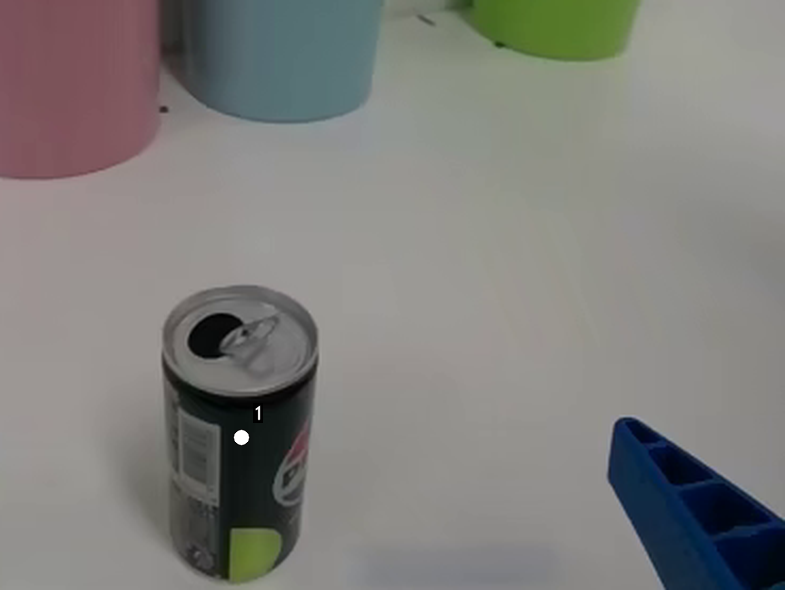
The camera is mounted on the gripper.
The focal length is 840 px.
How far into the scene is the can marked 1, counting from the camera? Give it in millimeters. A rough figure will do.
267 millimeters

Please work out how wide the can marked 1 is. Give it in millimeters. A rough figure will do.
48 millimeters

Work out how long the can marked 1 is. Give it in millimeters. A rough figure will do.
112 millimeters

